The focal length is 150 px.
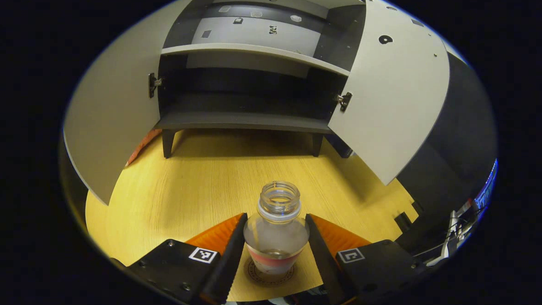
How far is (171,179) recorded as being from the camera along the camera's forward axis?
284 mm

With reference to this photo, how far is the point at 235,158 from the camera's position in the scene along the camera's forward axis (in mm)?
389

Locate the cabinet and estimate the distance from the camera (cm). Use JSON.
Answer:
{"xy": [246, 79], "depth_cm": 50.3}

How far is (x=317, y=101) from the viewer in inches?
18.35

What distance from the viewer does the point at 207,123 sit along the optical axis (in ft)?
0.94

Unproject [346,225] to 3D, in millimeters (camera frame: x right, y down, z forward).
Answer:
(170, 188, 263)

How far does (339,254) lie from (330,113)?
405 mm

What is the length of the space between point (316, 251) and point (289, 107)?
43.8 cm

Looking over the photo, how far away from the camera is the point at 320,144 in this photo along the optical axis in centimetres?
44.1

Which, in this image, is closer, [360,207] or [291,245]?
[291,245]

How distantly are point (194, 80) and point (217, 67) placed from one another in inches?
4.10

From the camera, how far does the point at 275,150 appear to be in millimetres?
449

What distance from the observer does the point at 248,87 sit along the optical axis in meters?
0.52

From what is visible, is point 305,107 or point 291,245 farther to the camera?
point 305,107

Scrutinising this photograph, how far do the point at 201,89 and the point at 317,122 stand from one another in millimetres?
448

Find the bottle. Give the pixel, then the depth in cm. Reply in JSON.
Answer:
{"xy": [276, 233], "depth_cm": 9.9}

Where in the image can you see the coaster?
[269,276]

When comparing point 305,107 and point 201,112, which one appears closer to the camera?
point 201,112

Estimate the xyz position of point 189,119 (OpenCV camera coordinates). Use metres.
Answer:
(-0.182, -0.084, 0.286)

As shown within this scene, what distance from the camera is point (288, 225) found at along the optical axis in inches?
4.04

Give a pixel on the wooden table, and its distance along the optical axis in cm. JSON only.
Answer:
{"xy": [191, 190], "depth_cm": 27.7}
